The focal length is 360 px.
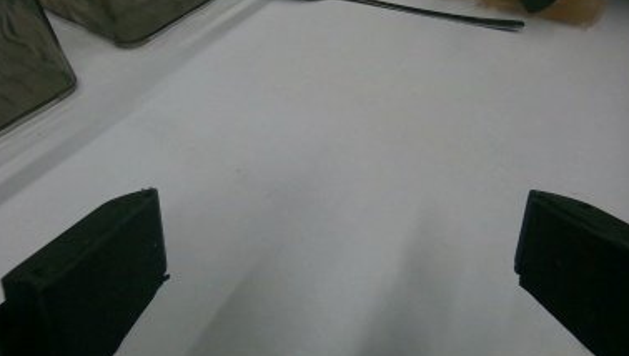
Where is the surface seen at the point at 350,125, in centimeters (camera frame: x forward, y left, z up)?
(17.9, -1.8, 2.6)

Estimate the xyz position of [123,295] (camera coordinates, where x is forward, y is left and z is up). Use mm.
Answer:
(68, 36, -22)

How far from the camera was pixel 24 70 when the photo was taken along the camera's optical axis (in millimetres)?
149

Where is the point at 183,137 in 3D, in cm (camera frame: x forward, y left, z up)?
(16.3, 6.0, 1.9)

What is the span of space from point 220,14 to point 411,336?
8.33 inches

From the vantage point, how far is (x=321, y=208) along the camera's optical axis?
0.148 meters

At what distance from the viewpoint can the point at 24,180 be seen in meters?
0.141

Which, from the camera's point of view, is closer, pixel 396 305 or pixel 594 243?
pixel 594 243

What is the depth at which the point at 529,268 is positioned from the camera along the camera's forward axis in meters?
0.077

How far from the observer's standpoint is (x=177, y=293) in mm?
121

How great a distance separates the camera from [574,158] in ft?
0.594

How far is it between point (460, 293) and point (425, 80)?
124mm

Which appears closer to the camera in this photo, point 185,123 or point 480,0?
point 185,123

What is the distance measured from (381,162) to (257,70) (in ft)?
0.285

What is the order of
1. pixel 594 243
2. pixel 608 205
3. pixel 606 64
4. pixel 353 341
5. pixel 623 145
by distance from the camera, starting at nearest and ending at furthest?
pixel 594 243, pixel 353 341, pixel 608 205, pixel 623 145, pixel 606 64

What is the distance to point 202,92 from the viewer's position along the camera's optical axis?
0.183 metres

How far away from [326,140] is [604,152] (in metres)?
0.143

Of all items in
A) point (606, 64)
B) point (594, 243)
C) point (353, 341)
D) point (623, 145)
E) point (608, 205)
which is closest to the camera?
point (594, 243)

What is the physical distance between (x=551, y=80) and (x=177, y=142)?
218mm

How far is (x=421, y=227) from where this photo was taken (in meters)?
0.148

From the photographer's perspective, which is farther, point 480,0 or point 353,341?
point 480,0

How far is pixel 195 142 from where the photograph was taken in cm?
16.2

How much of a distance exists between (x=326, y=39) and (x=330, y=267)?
0.149 metres
